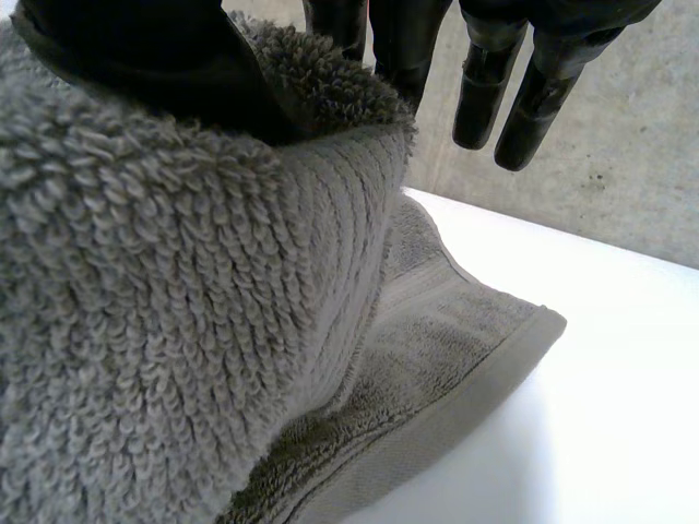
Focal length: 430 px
Checking: how far is the spot at 447,179 from my camera right now, in meters? 0.637 m
Tell me how far it is between the spot at 611,186 and the spot at 666,98. (in meters) 0.107 m
Which is at less depth: the spot at 576,124 or the spot at 619,348? The spot at 619,348
